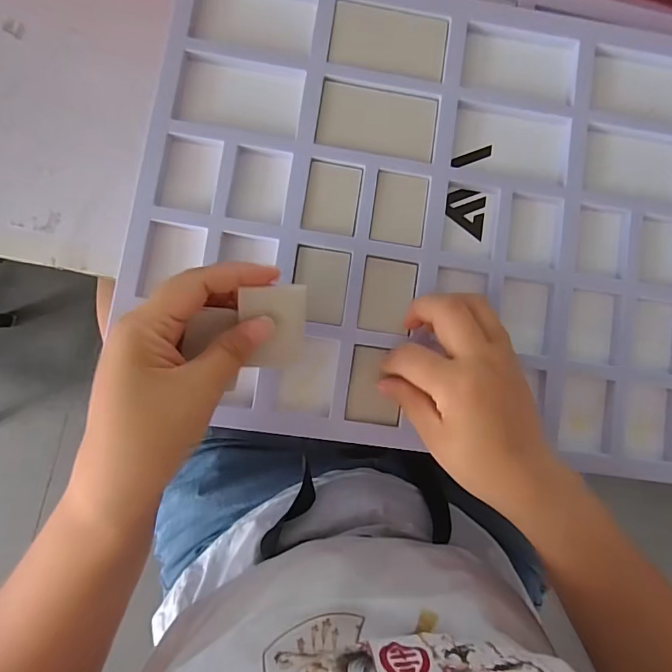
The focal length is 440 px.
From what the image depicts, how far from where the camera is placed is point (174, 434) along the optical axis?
0.22 metres

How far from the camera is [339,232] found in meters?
0.32

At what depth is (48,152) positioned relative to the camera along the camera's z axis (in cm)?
39.1

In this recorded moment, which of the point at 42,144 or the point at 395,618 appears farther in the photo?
the point at 42,144

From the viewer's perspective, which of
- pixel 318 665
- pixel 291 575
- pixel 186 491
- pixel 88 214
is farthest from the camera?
pixel 186 491

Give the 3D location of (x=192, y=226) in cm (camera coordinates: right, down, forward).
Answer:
(-10.1, -7.9, 31.7)

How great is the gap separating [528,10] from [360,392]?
33.8 cm

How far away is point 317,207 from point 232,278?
11.2 cm

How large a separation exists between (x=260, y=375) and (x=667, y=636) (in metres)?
0.30

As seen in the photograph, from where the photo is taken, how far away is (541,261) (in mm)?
325

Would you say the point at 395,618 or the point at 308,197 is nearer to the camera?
the point at 395,618

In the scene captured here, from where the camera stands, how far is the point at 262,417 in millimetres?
310

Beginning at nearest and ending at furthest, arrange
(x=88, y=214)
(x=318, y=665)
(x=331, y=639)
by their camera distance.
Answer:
(x=318, y=665)
(x=331, y=639)
(x=88, y=214)

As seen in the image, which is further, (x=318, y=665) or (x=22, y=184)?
(x=22, y=184)

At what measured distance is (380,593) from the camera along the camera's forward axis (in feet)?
0.89

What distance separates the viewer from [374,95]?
331 mm

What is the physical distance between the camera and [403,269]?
0.32 meters

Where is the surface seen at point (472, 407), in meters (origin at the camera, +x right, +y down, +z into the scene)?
(0.076, 0.039, 0.244)

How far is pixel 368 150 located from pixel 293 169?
0.193 feet

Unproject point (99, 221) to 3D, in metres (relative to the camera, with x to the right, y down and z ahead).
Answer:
(-0.202, -0.099, 0.388)

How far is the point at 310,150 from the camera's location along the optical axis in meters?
0.32

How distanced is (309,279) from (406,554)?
0.663 feet

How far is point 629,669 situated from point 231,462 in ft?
1.10
